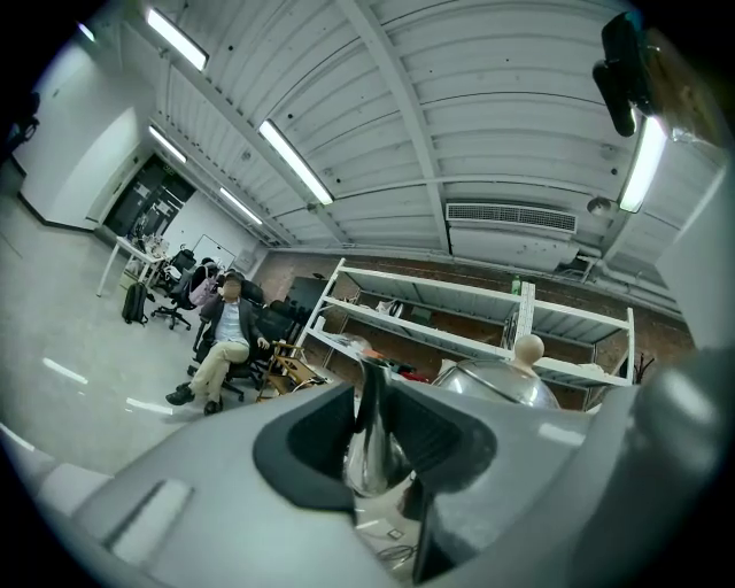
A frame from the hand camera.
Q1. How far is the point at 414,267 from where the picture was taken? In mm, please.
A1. The camera is 2339 millimeters from the point at 414,267.

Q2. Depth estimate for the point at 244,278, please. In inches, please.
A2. 60.0 inches, roughly.

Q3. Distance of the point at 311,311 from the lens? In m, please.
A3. 2.297 meters from the camera.

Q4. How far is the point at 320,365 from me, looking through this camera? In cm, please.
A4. Around 228.5 centimeters.

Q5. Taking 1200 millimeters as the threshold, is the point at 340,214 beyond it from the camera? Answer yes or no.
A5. yes

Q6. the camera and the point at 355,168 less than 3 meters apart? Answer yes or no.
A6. yes

